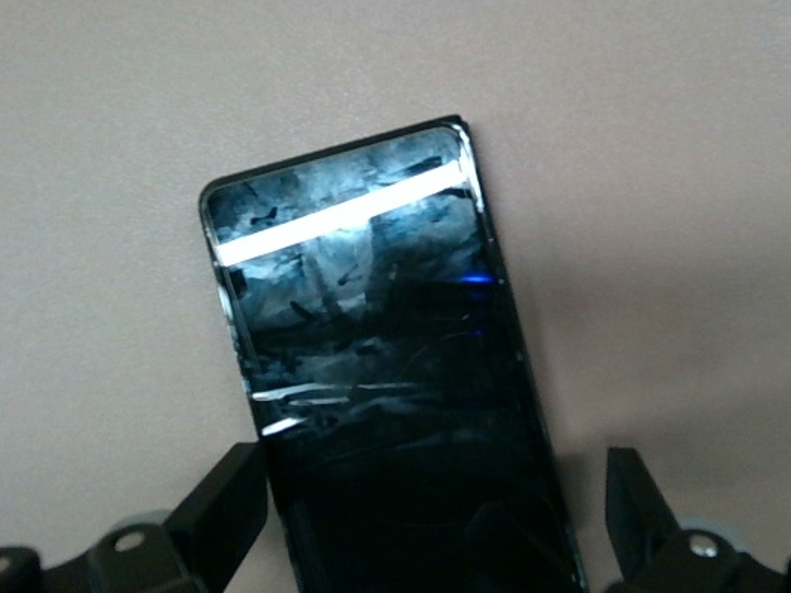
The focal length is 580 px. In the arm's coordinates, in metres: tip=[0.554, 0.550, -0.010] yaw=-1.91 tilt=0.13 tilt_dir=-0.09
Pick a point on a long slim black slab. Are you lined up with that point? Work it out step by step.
Long slim black slab: at (386, 383)
Where the gripper would land: (441, 461)
Error right in the picture ≈ -0.011 m
Error up in the picture ≈ 0.026 m
Picture right, in the arm's axes = (cos(yaw), sin(yaw)) = (cos(-1.91), sin(-1.91)) = (-0.333, -0.943)
Picture up, in the arm's axes = (-sin(yaw), cos(yaw)) = (0.943, -0.333)
Move = error right * picture right + error up * picture up = -0.011 * (-0.333, -0.943) + 0.026 * (0.943, -0.333) = (0.028, 0.002) m
Goal = tip + move = (0.554, 0.550) + (0.028, 0.002) = (0.582, 0.552) m
Length of the move = sqrt(0.028^2 + 0.002^2) = 0.028 m
Lined up (within 0.02 m)? 0.028 >= 0.02, so no
